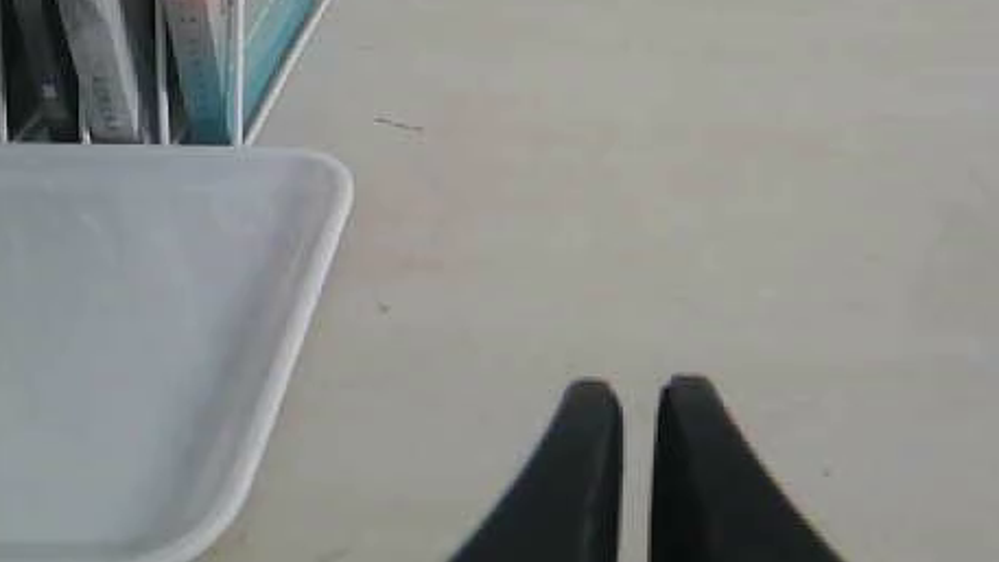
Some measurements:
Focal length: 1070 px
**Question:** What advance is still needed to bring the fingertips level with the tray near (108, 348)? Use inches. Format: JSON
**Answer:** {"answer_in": 8.5}

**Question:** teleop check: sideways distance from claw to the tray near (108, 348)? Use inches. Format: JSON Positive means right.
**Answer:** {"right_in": -6.9}

